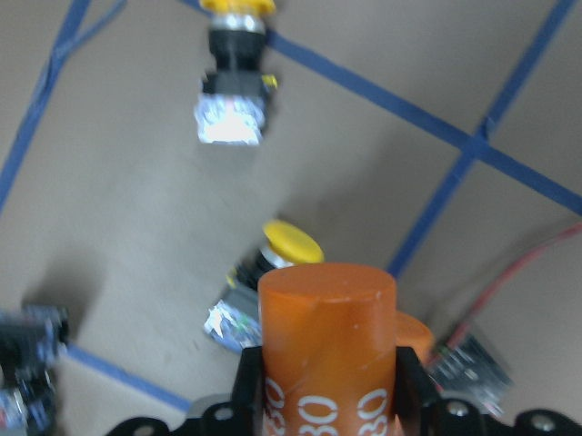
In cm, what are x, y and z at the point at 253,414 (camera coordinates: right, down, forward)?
(-1.0, 5.1, 11.0)

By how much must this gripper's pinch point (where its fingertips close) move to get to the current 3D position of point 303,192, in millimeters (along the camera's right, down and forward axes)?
(-6, -74, 95)

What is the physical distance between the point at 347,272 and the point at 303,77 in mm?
140

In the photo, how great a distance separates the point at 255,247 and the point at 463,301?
5.33 inches

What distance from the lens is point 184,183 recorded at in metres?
0.256

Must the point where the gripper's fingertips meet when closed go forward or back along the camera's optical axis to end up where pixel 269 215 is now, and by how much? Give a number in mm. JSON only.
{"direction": "forward", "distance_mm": 99}

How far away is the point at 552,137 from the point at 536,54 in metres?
0.048

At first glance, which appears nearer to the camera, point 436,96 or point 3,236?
point 436,96

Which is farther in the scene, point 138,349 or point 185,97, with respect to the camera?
point 138,349

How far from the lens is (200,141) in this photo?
0.251m

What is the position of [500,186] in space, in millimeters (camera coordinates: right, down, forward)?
(124, -20, 252)

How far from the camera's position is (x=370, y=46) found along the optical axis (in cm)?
23.9

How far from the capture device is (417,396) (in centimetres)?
11.5

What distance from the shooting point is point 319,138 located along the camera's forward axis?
249 millimetres

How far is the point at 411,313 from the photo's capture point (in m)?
0.268

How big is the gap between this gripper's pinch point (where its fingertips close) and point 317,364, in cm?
4.2

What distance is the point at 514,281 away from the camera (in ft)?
0.862

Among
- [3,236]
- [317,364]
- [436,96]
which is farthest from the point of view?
[3,236]

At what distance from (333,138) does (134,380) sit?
20.5cm

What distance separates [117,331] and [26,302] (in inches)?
2.42

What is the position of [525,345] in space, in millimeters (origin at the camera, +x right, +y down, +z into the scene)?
(149, 81, 271)

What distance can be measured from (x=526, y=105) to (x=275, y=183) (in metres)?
0.153

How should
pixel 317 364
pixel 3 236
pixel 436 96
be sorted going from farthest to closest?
pixel 3 236, pixel 436 96, pixel 317 364

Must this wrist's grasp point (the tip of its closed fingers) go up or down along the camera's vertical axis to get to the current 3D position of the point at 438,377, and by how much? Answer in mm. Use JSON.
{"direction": "down", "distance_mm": 39}

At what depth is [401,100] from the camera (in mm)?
244

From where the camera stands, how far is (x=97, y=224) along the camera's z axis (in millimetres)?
262
